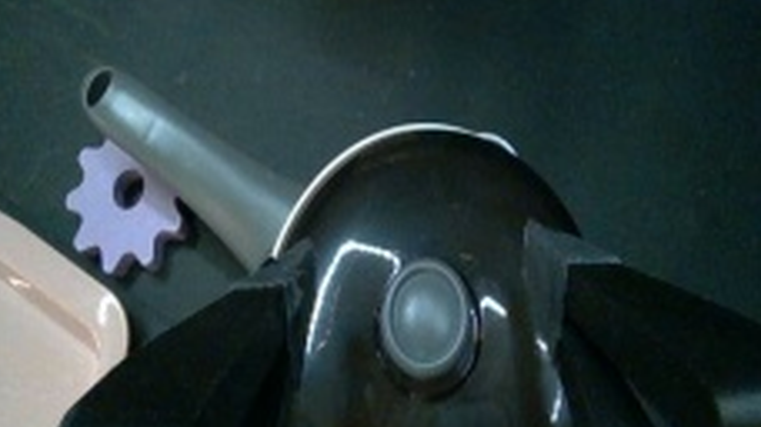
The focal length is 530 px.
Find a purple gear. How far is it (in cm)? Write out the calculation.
Pixel: (128, 215)
Edges: (81, 182), (162, 252)
Size in pixels = √((162 − 81)² + (252 − 182)²) = 107 px
Real size ≈ 4.1 cm
Distance from the camera = focal length × real size / size in pixels = 530 × 4.1 / 107 = 20.3 cm
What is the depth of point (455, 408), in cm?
13.8
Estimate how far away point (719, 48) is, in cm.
22.3
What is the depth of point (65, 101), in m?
0.229
